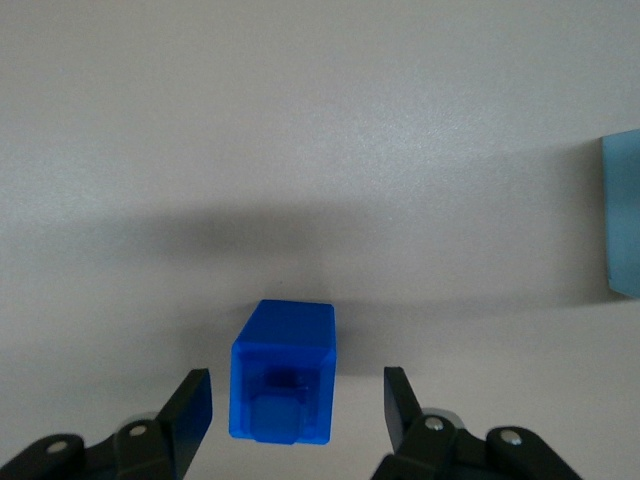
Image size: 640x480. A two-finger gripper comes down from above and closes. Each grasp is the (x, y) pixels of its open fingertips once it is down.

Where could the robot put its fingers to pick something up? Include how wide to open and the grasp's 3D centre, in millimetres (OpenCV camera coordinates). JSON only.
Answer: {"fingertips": [[214, 367], [355, 377]], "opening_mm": 69, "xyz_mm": [-19, 65, 188]}

